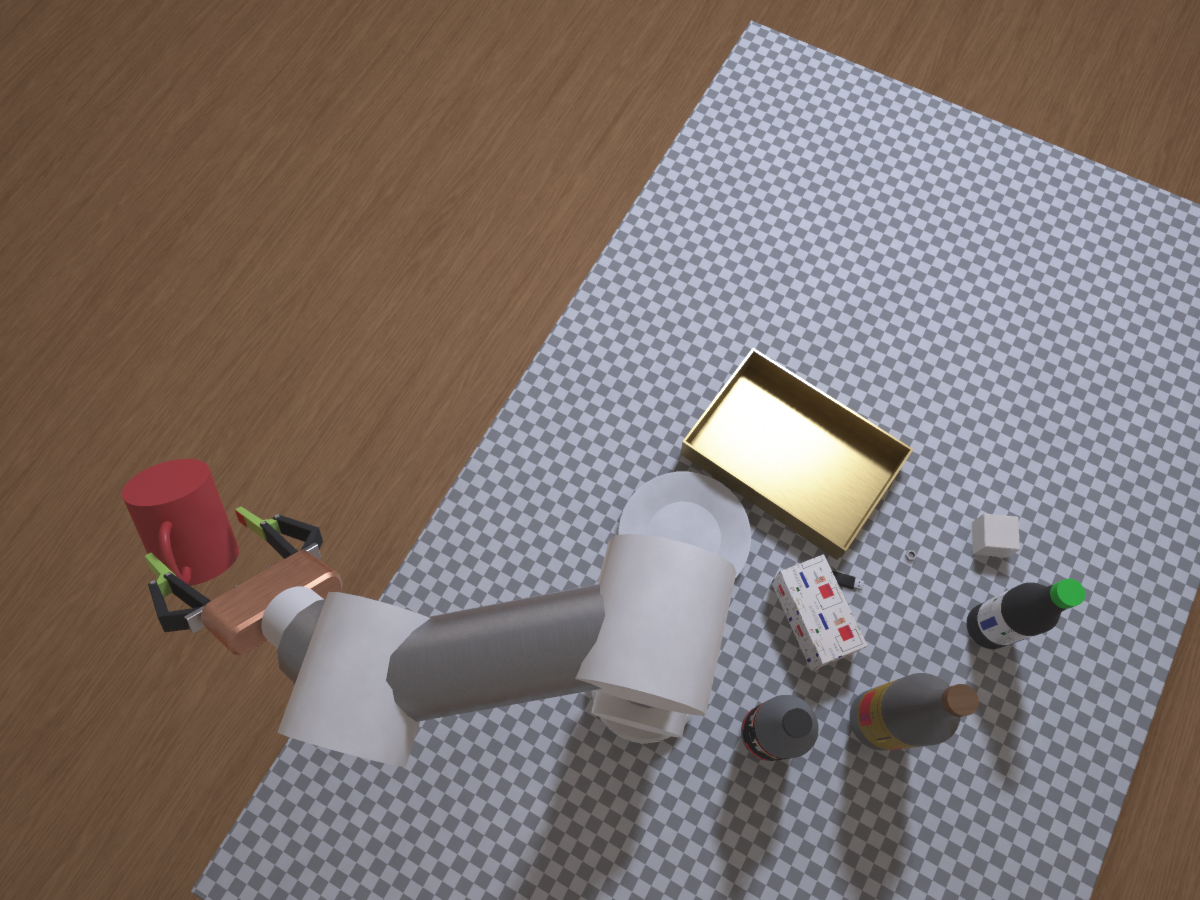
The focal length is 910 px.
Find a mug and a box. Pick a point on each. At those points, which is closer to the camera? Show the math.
Mug: pixel (182, 519), depth ≈ 90.3 cm
Box: pixel (818, 612), depth ≈ 114.3 cm
Depths: 90.3 < 114.3
Closer to the camera: mug
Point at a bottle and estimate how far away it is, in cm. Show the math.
Position in the image: (1022, 612)
Edges: (1017, 586), (1035, 635)
Span in pixels = √((1035 − 1017)² + (635 − 586)²) = 52 px
Physical span ≈ 5.8 cm
Distance = focal length × physical span ÷ span in pixels = 910 × 5.8 ÷ 52 = 101.5 cm
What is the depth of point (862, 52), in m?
2.543
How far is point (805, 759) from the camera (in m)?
1.153
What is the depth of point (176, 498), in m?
0.894
